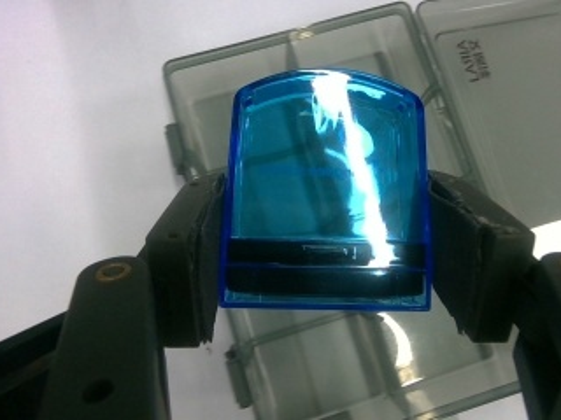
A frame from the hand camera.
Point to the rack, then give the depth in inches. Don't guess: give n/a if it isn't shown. n/a
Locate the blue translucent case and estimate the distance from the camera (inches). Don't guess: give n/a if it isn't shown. column 326, row 188, 3 inches
